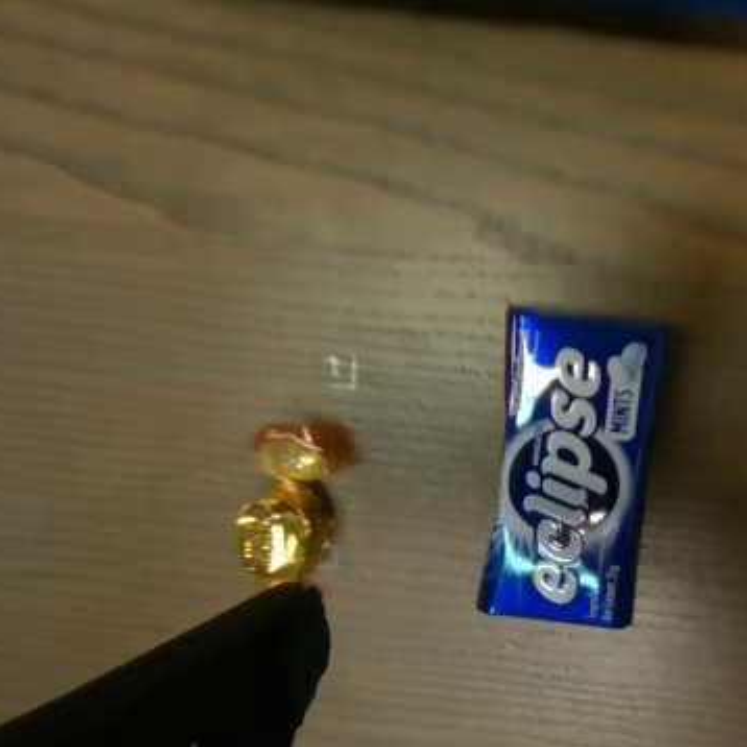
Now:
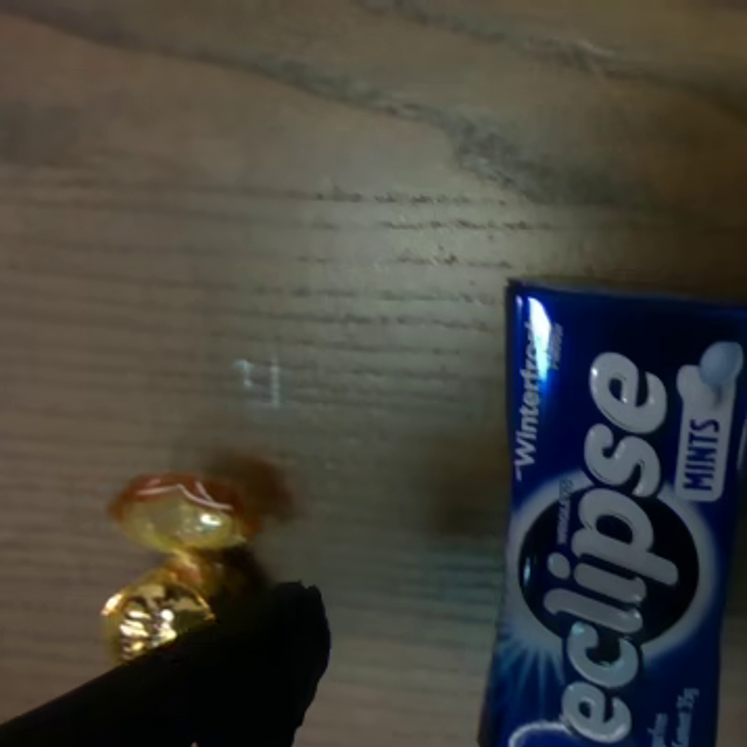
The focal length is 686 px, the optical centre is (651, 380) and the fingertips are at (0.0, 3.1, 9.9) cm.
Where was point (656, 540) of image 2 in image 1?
[593, 464]
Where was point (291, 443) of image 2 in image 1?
[360, 412]
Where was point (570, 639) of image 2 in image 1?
[539, 529]
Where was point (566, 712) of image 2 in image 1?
[535, 581]
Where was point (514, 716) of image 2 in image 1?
[501, 585]
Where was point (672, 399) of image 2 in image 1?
[604, 376]
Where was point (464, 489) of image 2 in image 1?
[473, 443]
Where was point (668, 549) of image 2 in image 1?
[601, 470]
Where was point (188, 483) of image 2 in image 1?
[297, 430]
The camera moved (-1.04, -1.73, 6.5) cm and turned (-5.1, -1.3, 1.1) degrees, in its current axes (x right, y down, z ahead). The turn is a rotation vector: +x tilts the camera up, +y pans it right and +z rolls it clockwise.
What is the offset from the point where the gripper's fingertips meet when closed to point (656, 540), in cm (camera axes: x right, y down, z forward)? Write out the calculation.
In image 1: (593, 464)
Lens distortion: small
Without the rotation = (593, 464) rotated by (5.1, 1.3, -1.1) degrees = (610, 403)
Parallax in y = 403 - 540 = -137 px
Pixels from centre = 403 - 380 = 23 px
Depth = (focal length * move down - pixels from centre * move ahead) / parallax = (686 * (-1.73) - 23 * 6.5) / (-137) = (-1186.78 - 149.5) / (-137) = -1336.28 / (-137) = 9.8 cm
Right of the camera = (x - centre x) * depth / focal length = (656 - 651) * 9.8 / 686 = 0.1 cm
Down from the camera = (y - centre y) * depth / focal length = (540 - 380) * 9.8 / 686 = 2.3 cm
From the fingertips = (right, down, depth) - fingertips = (0.1, 2.3, 9.8) - (0.0, 3.1, 9.9) = (0.1, -0.8, -0.1) cm
Is that point where the fingertips would close? yes
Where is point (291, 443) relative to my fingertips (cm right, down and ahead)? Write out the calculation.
In image 1: (360, 412)
Lens distortion: small
Without the rotation = (360, 412) rotated by (5.1, 1.3, -1.1) degrees = (378, 356)
Parallax in x = 378 - 291 = 87 px
Pixels from centre = 378 - 651 = -273 px
Depth = (focal length * move right - pixels from centre * move ahead) / parallax = (686 * (-1.04) - (-273) * 6.5) / 87 = (-713.44 - (-1774.5)) / 87 = 1061.06 / 87 = 12.2 cm
Right of the camera = (x - centre x) * depth / focal length = (291 - 651) * 12.2 / 686 = -6.4 cm
Down from the camera = (y - centre y) * depth / focal length = (443 - 380) * 12.2 / 686 = 1.1 cm
From the fingertips = (right, down, depth) - fingertips = (-6.4, 1.1, 12.2) - (0.0, 3.1, 9.9) = (-6.4, -2.0, 2.3) cm
Is that point where the fingertips would close? no
